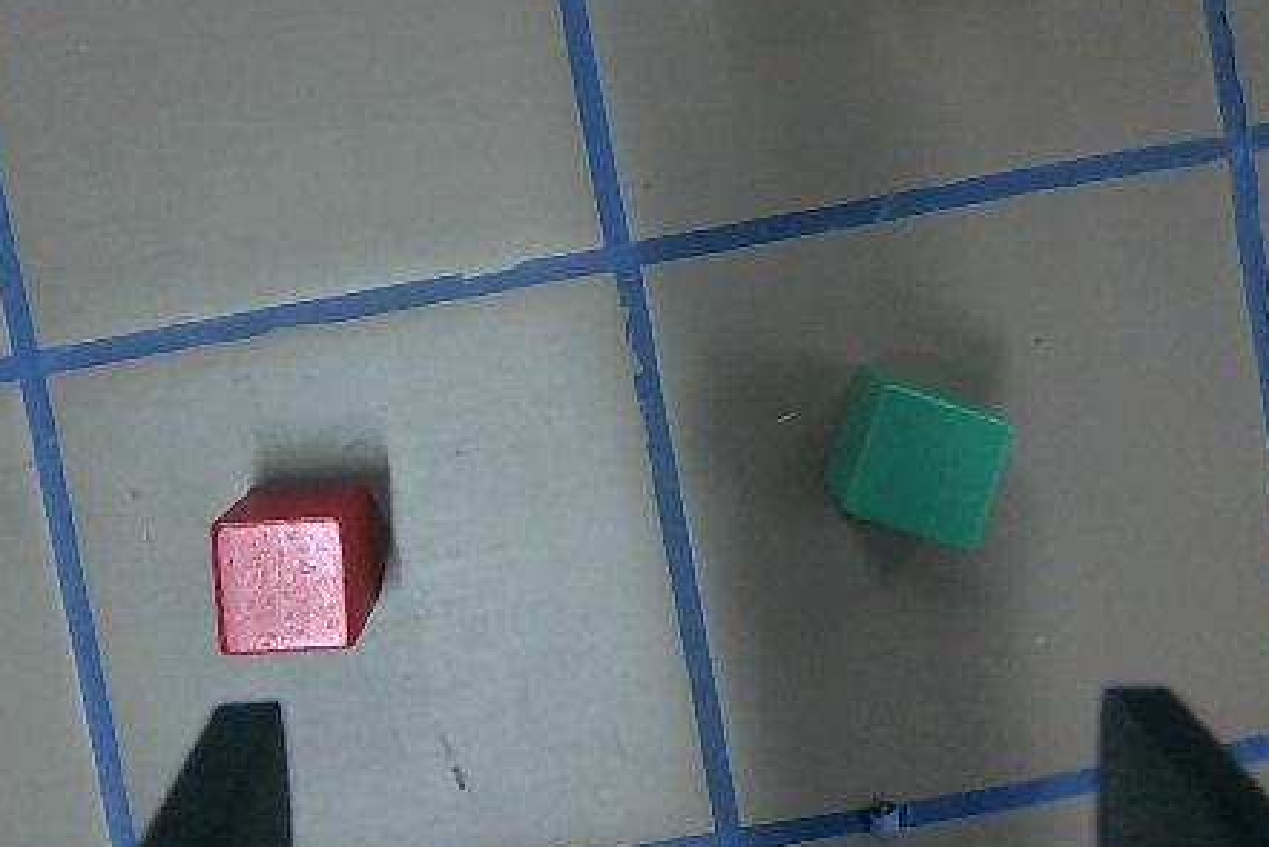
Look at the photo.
Prompt: How far away does the red block @ (294, 549) sit from the point where this was shot in centimeters? Answer in JSON.
Response: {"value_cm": 48.1}

Prompt: Check whether the width of the red block @ (294, 549) is under 10 cm. Answer in JSON.
Response: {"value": true}

